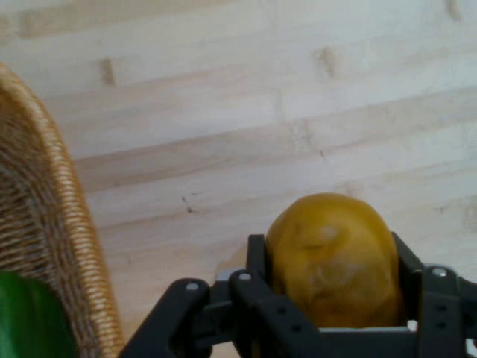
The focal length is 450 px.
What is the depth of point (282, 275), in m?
0.152
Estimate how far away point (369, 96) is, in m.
0.312
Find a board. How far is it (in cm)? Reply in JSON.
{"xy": [224, 112], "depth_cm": 31.1}
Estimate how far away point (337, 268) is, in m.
0.143
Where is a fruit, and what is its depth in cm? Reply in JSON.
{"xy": [333, 258], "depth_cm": 14.5}
